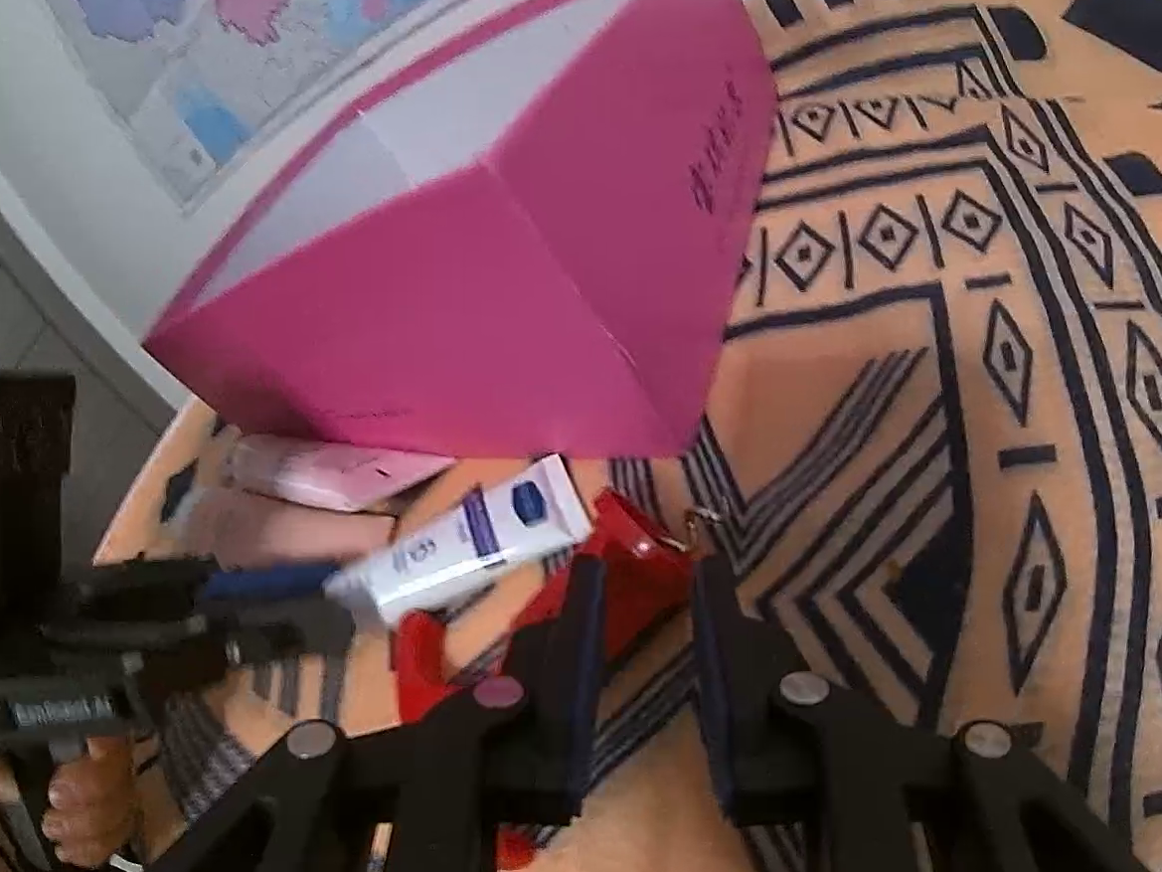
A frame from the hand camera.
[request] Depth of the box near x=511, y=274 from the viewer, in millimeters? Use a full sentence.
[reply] The camera is separated from the box near x=511, y=274 by 134 mm.
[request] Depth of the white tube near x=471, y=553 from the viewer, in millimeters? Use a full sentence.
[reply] The camera is separated from the white tube near x=471, y=553 by 174 mm.
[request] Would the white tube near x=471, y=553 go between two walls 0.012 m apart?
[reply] nope
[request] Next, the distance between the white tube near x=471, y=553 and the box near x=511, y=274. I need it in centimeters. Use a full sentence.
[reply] The 3D distance between the white tube near x=471, y=553 and the box near x=511, y=274 comes to 8.5 cm.
